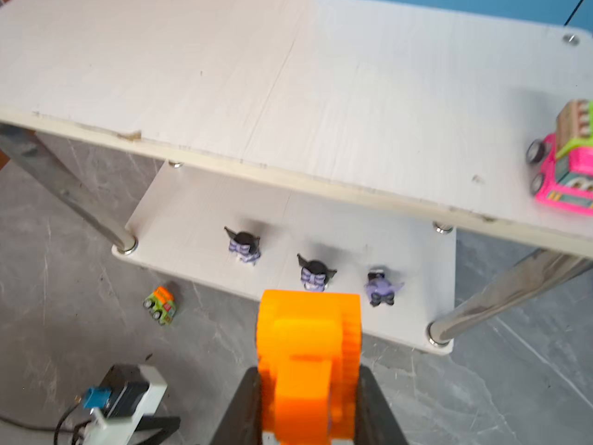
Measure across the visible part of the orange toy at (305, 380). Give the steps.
Real span ≈ 2.4 cm
Opposite edges: (261, 378), (357, 383)
Span in pixels = √((357 - 261)² + (383 - 378)²) = 96 px
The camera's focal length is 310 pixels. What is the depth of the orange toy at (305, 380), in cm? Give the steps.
Depth = focal length × real span / span in pixels = 310 × 2.4 / 96 = 7.8 cm
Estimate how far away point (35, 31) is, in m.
0.257
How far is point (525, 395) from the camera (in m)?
0.432
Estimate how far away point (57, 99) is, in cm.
21.6
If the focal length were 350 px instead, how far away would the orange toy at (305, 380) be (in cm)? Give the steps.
Depth = focal length × real span / span in pixels = 350 × 2.4 / 96 = 8.8 cm
